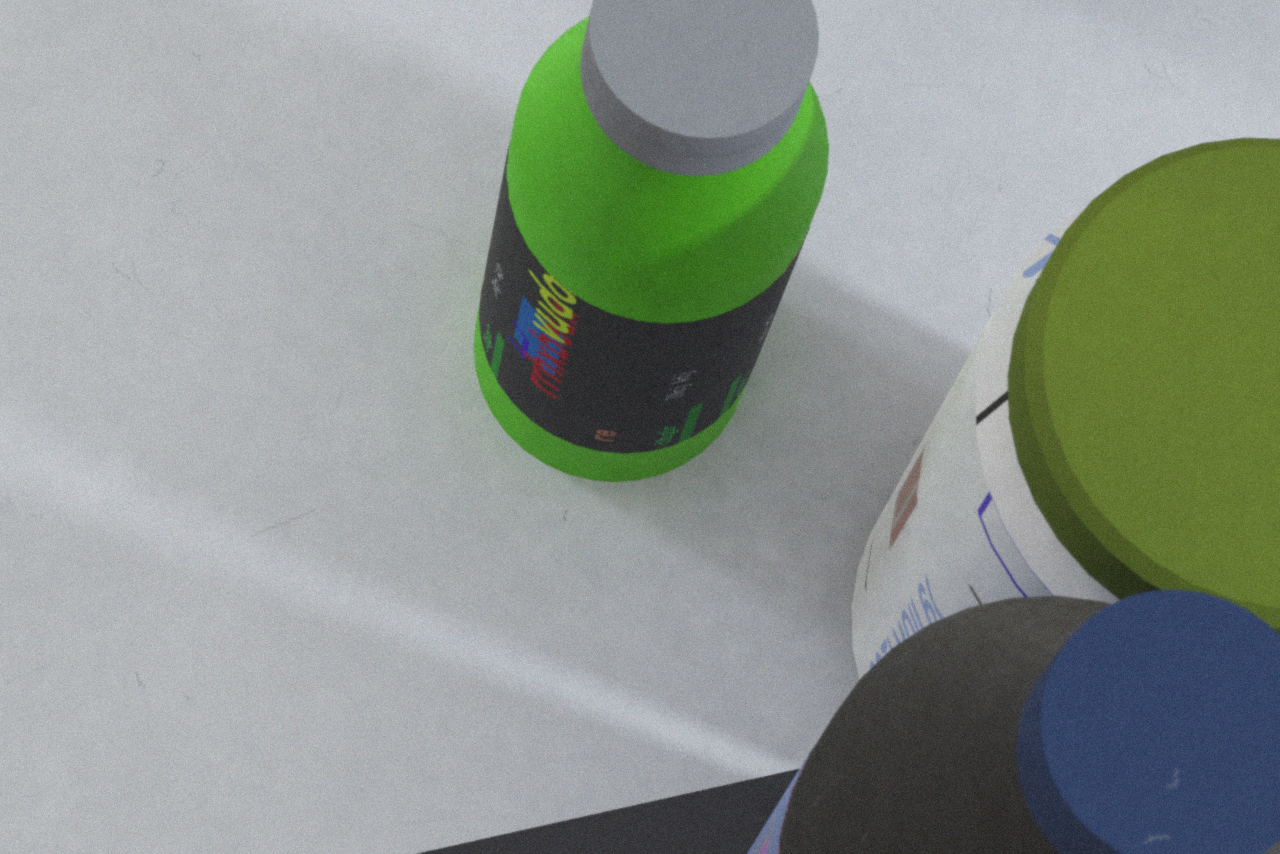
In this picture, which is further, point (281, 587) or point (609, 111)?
point (281, 587)

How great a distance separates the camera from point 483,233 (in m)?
0.622

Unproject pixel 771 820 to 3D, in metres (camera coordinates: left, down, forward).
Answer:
(-0.017, 0.051, 0.499)

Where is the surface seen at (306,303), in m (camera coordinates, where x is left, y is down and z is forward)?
(0.053, -0.020, 0.615)

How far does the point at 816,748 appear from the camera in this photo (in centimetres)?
46.4

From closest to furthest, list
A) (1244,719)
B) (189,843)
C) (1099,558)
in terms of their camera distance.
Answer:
1. (1244,719)
2. (1099,558)
3. (189,843)

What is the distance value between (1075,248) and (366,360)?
158 mm

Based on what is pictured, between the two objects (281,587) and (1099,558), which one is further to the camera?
(281,587)

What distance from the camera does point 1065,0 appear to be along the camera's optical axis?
64.6 cm

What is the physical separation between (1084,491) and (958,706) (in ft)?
0.176

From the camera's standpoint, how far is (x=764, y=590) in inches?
23.95

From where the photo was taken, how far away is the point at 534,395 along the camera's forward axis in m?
0.587

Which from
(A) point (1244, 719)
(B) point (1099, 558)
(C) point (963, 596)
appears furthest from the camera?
(C) point (963, 596)

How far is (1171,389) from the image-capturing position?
48.6 centimetres

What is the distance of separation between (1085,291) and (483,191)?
15.9cm

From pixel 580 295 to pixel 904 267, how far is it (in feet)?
0.333

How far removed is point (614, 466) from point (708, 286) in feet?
0.260

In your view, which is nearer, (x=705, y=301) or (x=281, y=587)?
(x=705, y=301)

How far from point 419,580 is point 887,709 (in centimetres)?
16.6

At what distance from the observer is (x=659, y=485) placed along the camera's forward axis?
612 mm

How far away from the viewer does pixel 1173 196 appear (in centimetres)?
49.5

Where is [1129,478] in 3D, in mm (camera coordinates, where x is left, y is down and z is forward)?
(-61, 6, 482)

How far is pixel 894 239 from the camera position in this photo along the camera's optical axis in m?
0.629
